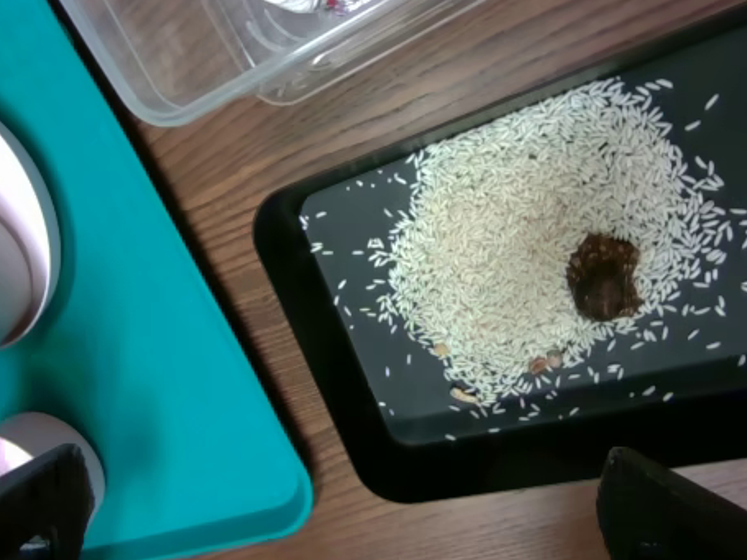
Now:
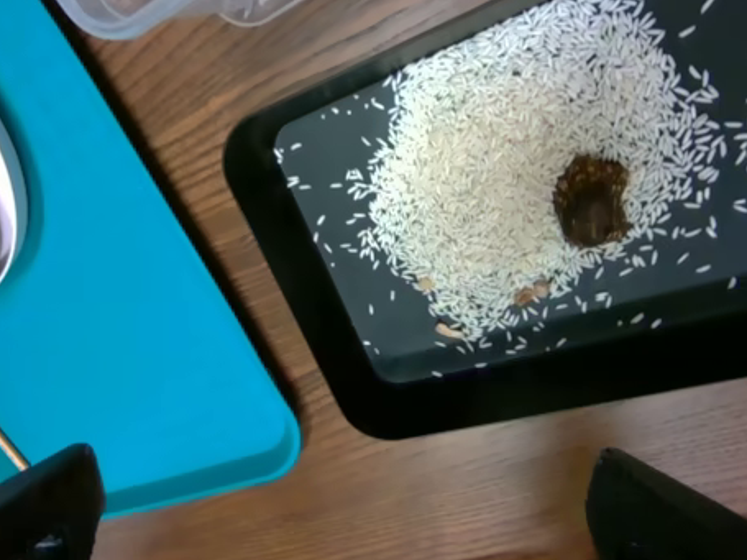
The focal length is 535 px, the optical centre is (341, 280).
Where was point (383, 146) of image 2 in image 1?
[404, 218]
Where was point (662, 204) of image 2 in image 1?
[672, 282]
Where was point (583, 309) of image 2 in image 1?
[595, 380]
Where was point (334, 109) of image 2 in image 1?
[358, 181]
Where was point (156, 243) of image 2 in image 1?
[181, 299]
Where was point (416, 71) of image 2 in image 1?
[437, 151]
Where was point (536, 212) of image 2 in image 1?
[549, 286]
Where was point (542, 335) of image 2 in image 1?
[555, 404]
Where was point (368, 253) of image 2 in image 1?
[386, 318]
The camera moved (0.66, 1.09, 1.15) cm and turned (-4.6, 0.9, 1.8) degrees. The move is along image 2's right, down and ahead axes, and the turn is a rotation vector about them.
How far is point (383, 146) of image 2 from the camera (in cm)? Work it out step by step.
In image 1: (404, 218)
Lens distortion: small
With the camera's turn undone = (404, 218) rotated by (4.6, -0.9, -1.8) degrees = (394, 172)
Shift in y = 172 - 146 = 26 px
Pixels from centre = 172 - 280 = -108 px
Depth = (focal length × move down - pixels from centre × move ahead) / shift = (535 × 1.09 - (-108) × 1.15) / 26 = (583.15 - (-124.2)) / 26 = 707.35 / 26 = 27.2 cm
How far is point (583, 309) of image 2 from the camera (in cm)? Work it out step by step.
In image 1: (595, 380)
Lens distortion: small
With the camera's turn undone = (595, 380) rotated by (4.6, -0.9, -1.8) degrees = (584, 328)
Shift in y = 328 - 309 = 19 px
Pixels from centre = 328 - 280 = 48 px
Depth = (focal length × move down - pixels from centre × move ahead) / shift = (535 × 1.09 - 48 × 1.15) / 19 = (583.15 - 55.2) / 19 = 527.95 / 19 = 27.8 cm
